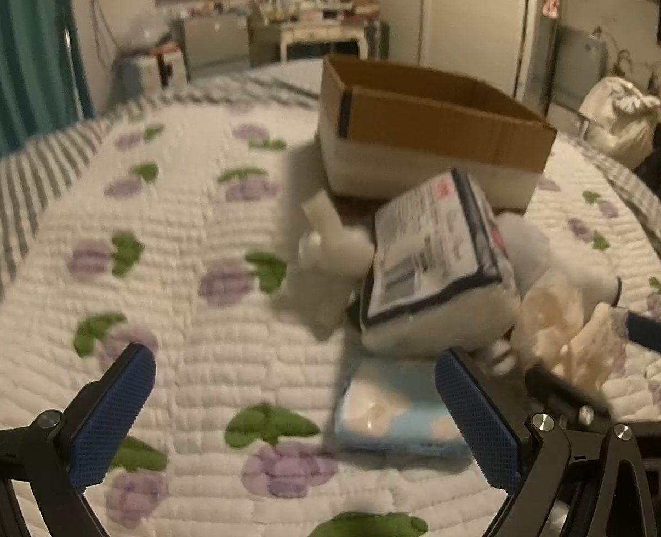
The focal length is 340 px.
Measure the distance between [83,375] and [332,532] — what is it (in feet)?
0.599

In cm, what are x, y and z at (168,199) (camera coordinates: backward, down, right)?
(-29.0, -6.5, -15.2)

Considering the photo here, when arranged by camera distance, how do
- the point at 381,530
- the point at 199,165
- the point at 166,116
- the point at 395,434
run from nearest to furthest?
the point at 381,530 < the point at 395,434 < the point at 199,165 < the point at 166,116

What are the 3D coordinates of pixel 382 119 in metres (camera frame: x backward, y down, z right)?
(-0.232, -0.109, 0.040)

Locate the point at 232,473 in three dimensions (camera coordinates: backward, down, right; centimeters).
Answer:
(-14.5, 10.6, -4.7)

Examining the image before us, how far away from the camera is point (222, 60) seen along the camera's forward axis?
156.2cm

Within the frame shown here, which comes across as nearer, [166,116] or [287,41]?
[166,116]

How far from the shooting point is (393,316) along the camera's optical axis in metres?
0.170

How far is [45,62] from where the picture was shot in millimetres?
1123

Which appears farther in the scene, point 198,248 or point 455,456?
point 198,248

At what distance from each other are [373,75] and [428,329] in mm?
335

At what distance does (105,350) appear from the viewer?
0.630ft

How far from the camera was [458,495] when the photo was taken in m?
0.125

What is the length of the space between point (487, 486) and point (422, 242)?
13.7cm

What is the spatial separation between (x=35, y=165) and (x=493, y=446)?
50.9 cm

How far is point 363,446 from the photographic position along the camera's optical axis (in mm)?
151

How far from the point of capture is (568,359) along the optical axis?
14.2 cm

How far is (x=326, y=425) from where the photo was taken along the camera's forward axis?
0.173 m

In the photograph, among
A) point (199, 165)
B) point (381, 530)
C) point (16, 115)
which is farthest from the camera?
point (16, 115)

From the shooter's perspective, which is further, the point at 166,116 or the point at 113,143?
the point at 166,116

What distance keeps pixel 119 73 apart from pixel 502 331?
2.120m

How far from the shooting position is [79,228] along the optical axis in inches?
9.75

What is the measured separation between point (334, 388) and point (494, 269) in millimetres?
110
